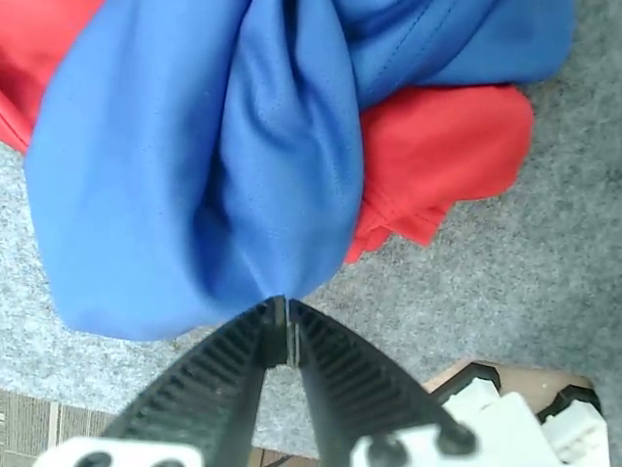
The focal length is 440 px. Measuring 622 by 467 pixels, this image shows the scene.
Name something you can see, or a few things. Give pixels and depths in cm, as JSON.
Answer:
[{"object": "blue shirt", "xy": [195, 174], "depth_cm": 12.9}, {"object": "red shirt", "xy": [438, 156], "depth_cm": 15.6}]

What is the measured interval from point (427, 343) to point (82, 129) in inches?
7.08

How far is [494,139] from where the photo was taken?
6.03 inches

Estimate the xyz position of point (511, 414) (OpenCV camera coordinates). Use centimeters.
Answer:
(9.6, 8.6, 21.1)

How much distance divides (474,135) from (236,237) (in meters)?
0.089

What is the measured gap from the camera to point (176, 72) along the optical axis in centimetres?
11.9

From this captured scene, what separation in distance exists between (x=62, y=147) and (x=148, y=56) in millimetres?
48

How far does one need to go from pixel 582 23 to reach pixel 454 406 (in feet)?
0.613

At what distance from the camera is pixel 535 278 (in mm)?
214

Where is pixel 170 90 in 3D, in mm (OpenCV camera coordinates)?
(-38, -39, 120)

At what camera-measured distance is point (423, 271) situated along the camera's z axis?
8.43 inches

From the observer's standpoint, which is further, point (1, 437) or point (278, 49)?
point (1, 437)

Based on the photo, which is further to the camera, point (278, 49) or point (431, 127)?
point (431, 127)

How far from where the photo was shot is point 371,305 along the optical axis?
222 mm

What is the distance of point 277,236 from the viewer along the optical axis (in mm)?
142

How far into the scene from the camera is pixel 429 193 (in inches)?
6.30

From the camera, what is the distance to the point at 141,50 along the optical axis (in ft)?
0.396
